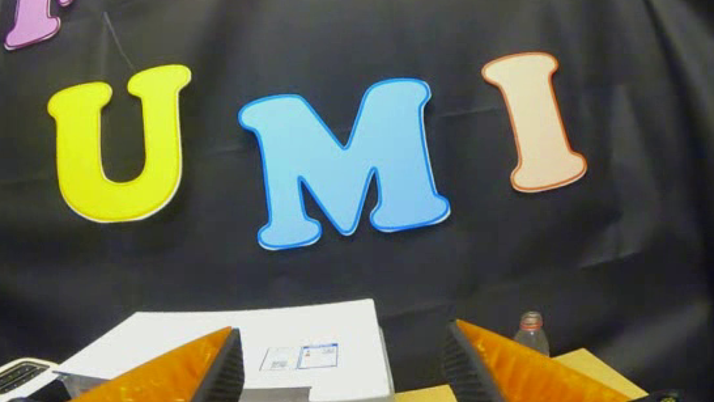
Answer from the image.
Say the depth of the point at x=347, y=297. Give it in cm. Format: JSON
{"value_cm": 72.5}

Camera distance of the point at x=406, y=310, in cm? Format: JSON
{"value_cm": 72.9}

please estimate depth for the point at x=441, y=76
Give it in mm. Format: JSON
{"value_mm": 721}

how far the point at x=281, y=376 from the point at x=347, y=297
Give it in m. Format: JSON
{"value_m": 0.314}

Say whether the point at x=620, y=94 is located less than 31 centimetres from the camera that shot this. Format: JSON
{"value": false}

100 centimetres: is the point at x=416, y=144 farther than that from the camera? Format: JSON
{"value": false}

